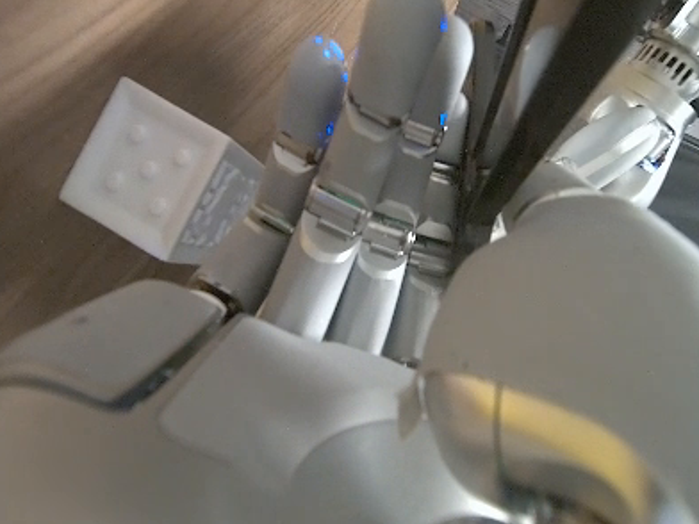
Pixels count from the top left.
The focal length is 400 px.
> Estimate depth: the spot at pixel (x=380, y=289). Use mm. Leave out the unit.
101
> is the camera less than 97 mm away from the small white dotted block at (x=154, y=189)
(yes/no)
no
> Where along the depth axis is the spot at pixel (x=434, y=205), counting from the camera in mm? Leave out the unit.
103
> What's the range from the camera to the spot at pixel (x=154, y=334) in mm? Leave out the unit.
72
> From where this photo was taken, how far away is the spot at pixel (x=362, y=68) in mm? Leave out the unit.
81
